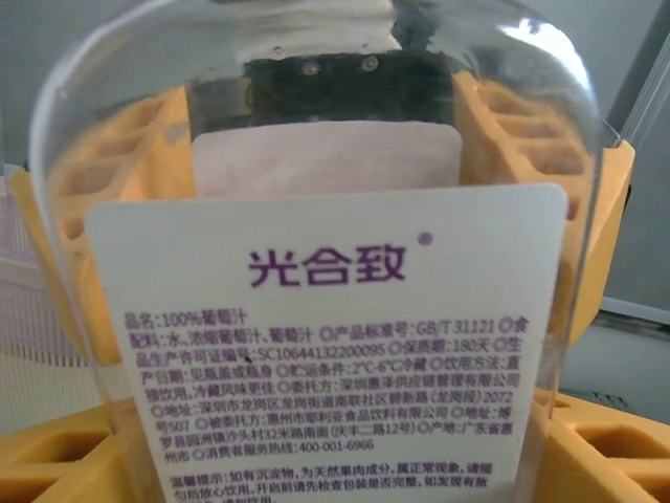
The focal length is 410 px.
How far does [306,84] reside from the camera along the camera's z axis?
0.152ft

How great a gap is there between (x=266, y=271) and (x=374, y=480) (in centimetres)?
3.6

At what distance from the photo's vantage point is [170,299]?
0.051m

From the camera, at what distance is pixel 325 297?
0.052 meters

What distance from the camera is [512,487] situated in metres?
0.061

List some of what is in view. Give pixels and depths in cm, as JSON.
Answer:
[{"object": "bottle", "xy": [315, 127], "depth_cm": 4.8}, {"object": "smooth paper-looking label", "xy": [325, 356], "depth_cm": 5.5}]

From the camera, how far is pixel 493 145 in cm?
5.0

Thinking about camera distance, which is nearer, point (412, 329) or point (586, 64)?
point (412, 329)

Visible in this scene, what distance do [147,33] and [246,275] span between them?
0.031m

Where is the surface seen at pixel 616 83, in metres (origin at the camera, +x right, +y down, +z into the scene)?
(0.475, -0.280, 0.678)

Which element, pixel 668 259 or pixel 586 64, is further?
pixel 668 259

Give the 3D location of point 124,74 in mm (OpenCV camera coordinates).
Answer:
(-25, -22, 50)

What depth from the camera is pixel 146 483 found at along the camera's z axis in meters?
0.066

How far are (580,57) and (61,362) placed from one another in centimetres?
82.3

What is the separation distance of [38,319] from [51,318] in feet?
0.042

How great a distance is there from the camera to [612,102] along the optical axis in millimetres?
687

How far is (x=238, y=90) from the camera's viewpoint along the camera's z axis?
47mm

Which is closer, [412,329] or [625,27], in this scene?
[412,329]
